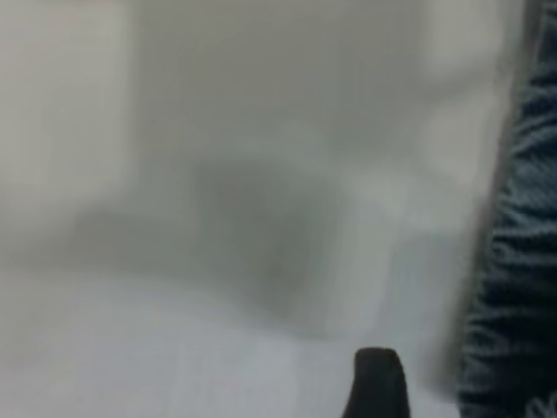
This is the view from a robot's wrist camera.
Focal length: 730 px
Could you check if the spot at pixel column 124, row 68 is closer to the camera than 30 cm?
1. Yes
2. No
1
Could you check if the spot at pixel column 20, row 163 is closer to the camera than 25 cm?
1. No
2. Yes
2
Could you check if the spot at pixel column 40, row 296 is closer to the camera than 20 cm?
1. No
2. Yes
2
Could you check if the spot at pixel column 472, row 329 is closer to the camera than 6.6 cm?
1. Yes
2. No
2
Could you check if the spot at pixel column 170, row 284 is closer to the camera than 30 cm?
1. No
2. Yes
2
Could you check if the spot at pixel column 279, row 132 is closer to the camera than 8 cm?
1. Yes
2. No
2
